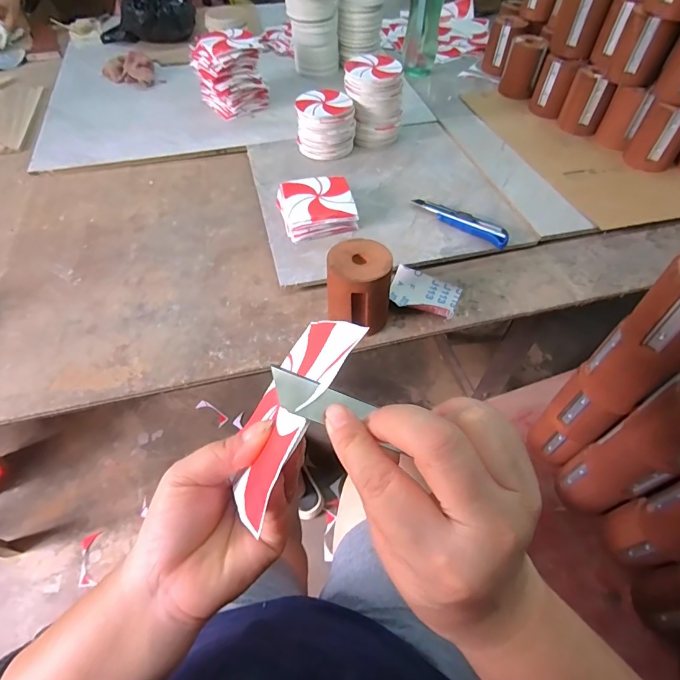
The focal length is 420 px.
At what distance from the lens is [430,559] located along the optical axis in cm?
14.4

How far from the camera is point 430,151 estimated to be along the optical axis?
31.13 inches

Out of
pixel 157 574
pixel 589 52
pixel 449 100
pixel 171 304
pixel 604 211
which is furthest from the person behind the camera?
pixel 449 100

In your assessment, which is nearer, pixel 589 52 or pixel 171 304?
pixel 171 304

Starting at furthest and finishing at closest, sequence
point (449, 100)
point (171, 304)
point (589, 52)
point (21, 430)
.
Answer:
point (21, 430) > point (449, 100) > point (589, 52) > point (171, 304)

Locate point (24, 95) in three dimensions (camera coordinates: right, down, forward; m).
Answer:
(-0.707, -0.547, 0.933)

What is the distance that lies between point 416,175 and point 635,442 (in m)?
0.527

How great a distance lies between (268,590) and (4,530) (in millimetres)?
923

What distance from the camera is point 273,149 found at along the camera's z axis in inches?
31.25

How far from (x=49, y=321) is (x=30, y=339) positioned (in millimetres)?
33

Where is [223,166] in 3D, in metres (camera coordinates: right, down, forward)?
(-0.220, -0.327, 0.786)

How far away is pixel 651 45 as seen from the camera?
695mm

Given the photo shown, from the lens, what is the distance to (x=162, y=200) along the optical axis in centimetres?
72.6

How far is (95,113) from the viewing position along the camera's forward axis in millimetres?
885

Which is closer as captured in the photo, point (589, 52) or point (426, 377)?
point (589, 52)

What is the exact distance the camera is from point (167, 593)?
198 millimetres

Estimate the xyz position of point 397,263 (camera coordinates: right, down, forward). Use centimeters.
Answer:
(8.3, -11.0, 60.1)

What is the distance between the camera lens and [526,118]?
88.1 centimetres

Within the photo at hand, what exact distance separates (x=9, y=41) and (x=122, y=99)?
486 millimetres

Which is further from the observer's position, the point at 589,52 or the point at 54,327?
the point at 589,52

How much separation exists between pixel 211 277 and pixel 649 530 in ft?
2.206

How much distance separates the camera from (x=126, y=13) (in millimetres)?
1039

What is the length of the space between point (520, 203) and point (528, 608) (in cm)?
65.3
